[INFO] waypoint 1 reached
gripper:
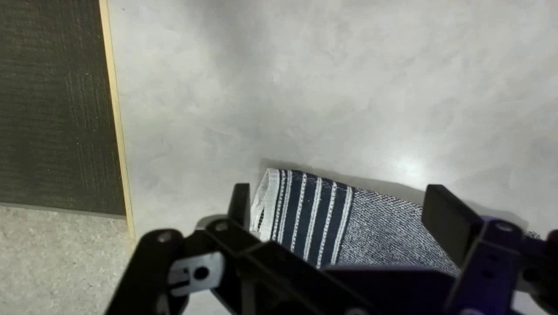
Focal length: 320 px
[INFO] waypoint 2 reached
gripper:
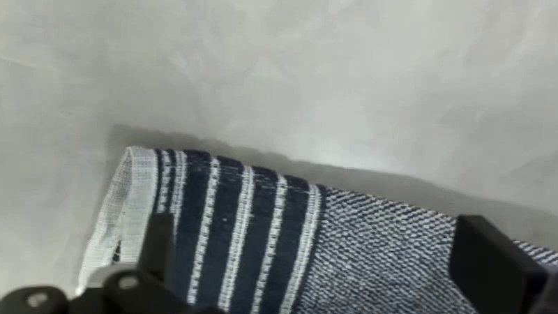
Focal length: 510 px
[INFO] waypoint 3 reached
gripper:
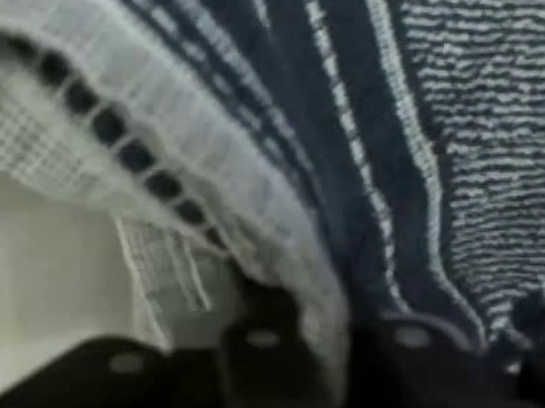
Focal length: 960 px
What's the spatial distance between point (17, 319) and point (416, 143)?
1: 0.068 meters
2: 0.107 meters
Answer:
2: 0.107 meters
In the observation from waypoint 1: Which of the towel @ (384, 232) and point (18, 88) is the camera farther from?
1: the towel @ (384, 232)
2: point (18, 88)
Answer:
2: point (18, 88)
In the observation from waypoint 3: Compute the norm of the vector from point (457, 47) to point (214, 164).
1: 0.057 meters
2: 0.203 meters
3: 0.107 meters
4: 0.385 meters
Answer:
3: 0.107 meters
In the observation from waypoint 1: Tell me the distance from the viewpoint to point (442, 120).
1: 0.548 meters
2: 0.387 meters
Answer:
2: 0.387 meters
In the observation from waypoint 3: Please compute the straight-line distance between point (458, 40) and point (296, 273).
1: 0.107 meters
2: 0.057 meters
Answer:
1: 0.107 meters
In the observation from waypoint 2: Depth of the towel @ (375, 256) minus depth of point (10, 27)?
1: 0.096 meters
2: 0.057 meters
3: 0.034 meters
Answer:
2: 0.057 meters
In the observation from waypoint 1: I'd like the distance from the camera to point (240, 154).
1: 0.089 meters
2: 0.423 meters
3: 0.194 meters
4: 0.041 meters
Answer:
2: 0.423 meters
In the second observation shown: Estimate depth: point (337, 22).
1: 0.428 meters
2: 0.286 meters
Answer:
2: 0.286 meters
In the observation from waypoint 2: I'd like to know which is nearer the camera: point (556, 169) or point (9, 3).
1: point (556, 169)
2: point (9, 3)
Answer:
2: point (9, 3)
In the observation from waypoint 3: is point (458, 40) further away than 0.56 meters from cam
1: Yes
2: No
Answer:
2: No
